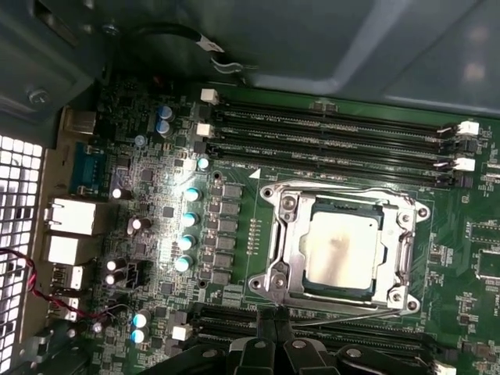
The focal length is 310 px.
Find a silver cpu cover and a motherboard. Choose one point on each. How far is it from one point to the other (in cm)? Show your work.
Silver cpu cover: at (341, 246), depth ≈ 17.9 cm
Motherboard: at (346, 212), depth ≈ 18.2 cm
Gap across the image ≈ 2.0 cm
Depth gap = 18.2 - 17.9 = 0.3 cm
Total distance = √(gap across the image² + depth gap²) = √(2.0² + 0.3²) = 2.0 cm
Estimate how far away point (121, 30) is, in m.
0.141
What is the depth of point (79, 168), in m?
0.182
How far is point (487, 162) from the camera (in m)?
0.187
